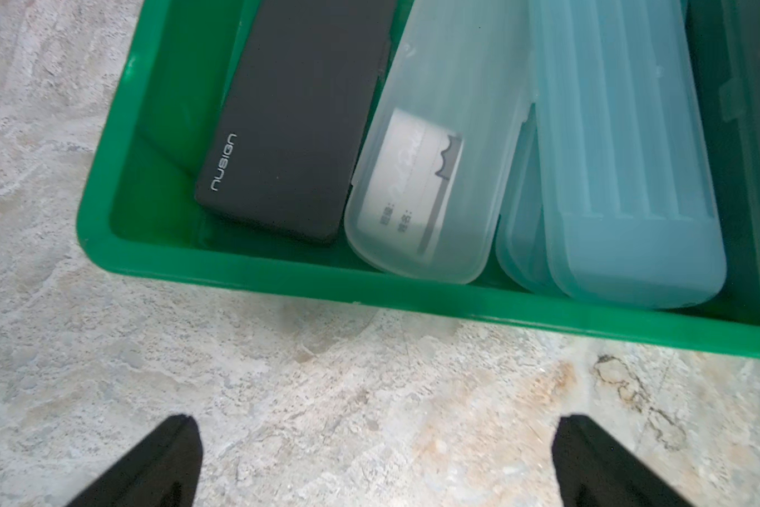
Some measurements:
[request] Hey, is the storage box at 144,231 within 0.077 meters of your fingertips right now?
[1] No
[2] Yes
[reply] [1]
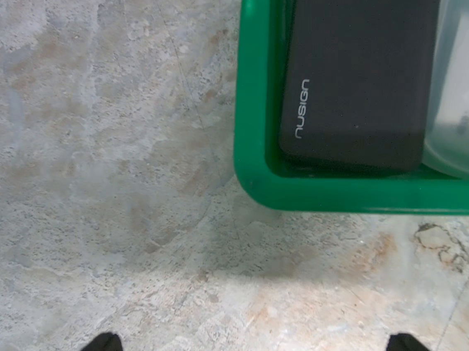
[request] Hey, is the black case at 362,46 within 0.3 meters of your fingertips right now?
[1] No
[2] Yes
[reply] [2]
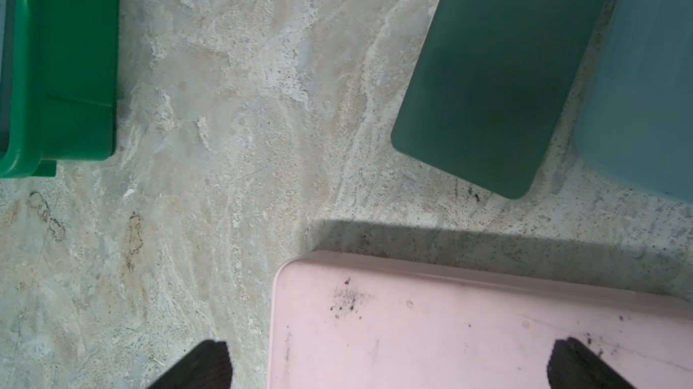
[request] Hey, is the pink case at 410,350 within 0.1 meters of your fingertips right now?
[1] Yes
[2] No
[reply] [1]
